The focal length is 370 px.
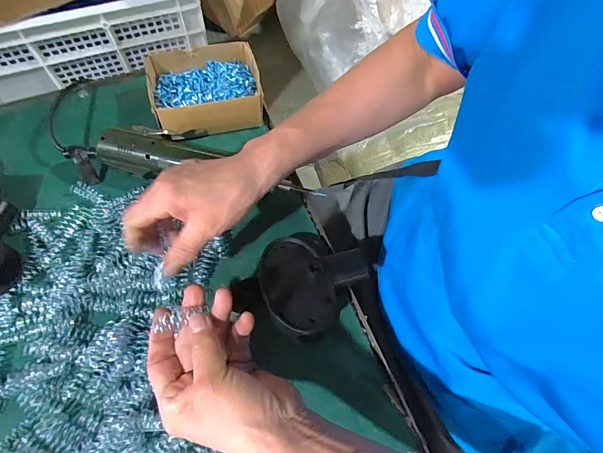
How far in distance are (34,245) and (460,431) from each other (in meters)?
0.473

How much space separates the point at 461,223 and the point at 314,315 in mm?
150

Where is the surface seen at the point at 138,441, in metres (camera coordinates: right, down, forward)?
(-0.139, 0.182, 0.317)

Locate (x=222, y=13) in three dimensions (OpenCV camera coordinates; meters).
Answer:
(-0.197, -0.531, 0.926)

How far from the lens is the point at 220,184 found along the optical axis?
298 millimetres

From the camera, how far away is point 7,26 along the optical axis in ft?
2.305

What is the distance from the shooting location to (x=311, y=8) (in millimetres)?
1060

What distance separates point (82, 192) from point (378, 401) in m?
0.384

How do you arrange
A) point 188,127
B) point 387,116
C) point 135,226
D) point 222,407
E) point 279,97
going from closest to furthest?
point 222,407 < point 135,226 < point 387,116 < point 188,127 < point 279,97

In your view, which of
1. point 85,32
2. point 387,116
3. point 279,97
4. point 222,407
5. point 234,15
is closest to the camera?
point 222,407

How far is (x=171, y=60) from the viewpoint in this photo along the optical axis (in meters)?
0.458

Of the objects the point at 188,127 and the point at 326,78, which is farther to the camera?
the point at 326,78

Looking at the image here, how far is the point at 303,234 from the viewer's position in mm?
414

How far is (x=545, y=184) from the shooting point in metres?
0.221

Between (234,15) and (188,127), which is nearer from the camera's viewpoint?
(188,127)

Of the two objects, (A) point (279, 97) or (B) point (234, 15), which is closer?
(B) point (234, 15)

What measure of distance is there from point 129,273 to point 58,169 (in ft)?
0.564

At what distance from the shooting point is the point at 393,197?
0.477 meters

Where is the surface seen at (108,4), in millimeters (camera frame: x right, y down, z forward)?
(-379, -435, 729)

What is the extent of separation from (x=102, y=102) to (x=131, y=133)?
0.402ft

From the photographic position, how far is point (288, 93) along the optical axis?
1369mm

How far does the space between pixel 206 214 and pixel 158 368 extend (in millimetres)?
120

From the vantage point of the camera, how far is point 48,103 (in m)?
0.467
